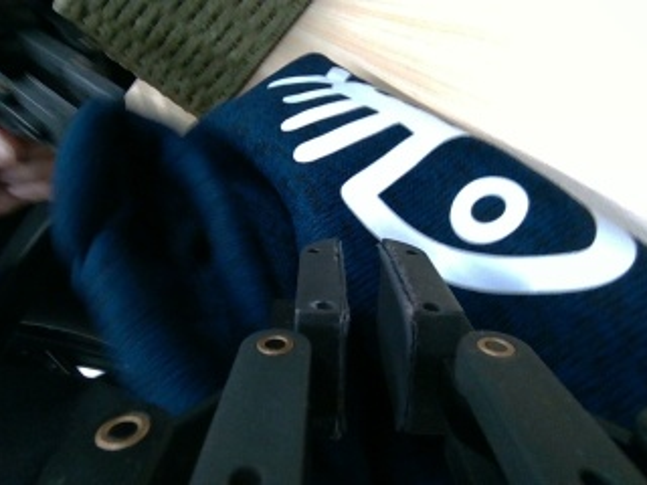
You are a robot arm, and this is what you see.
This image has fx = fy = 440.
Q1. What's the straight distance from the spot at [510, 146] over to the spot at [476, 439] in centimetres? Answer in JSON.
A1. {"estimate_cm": 13.8}

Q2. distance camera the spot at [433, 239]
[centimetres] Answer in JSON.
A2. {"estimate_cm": 14.4}

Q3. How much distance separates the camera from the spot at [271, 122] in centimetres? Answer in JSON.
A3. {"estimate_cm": 20.5}

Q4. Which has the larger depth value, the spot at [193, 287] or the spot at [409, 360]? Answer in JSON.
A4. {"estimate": "spot at [193, 287]"}

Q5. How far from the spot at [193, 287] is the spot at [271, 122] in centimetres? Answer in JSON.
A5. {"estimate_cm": 9.2}

